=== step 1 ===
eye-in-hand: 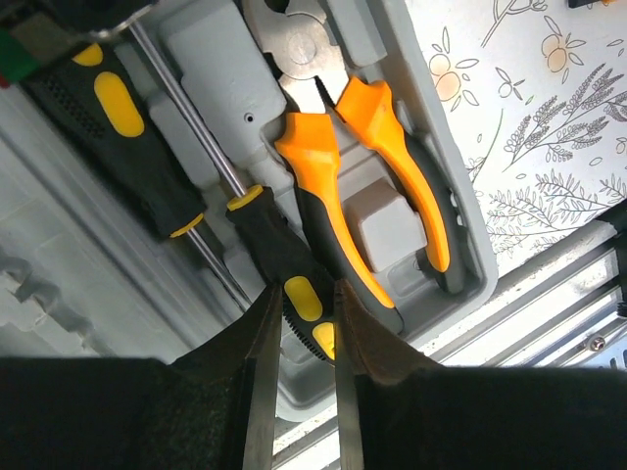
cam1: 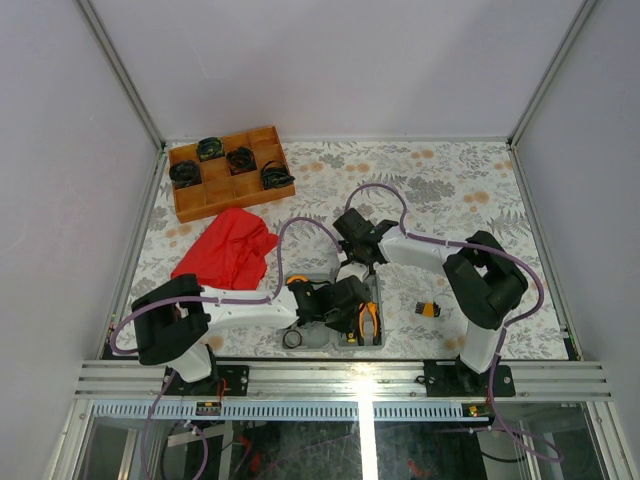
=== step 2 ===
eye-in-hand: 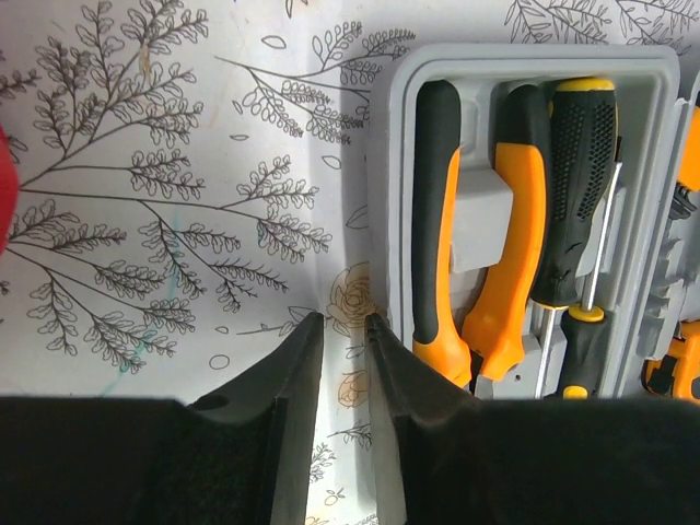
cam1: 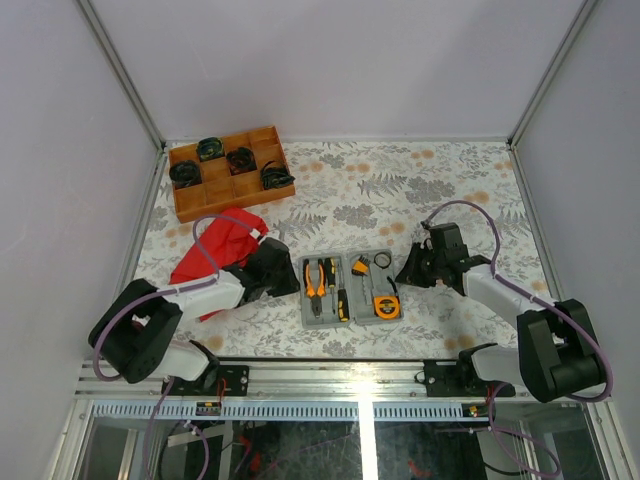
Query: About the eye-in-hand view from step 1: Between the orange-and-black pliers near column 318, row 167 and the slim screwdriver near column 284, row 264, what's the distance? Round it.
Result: Best guess: 4 cm.
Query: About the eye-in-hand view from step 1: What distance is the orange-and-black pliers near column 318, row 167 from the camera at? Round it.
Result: I'd estimate 13 cm.
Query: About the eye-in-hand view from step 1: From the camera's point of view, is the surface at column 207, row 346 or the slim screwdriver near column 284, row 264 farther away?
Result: That would be the slim screwdriver near column 284, row 264.
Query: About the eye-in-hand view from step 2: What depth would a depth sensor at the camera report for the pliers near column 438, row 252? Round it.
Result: Roughly 13 cm.
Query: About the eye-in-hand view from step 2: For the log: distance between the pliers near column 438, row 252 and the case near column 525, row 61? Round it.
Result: It's about 6 cm.
